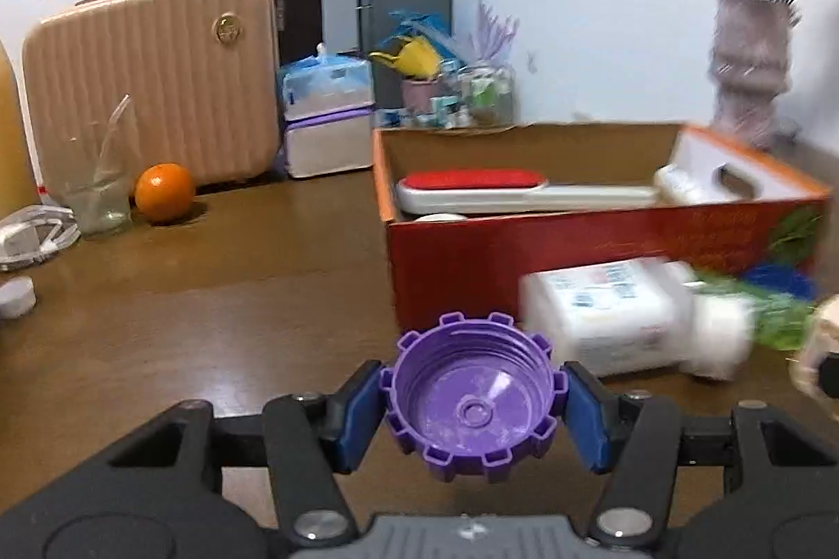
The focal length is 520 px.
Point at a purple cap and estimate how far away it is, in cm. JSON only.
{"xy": [476, 391], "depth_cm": 15.2}
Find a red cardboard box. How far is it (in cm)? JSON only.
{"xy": [468, 266], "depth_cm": 29.2}
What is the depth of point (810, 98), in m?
0.797
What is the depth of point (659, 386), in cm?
25.8
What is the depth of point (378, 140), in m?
0.426
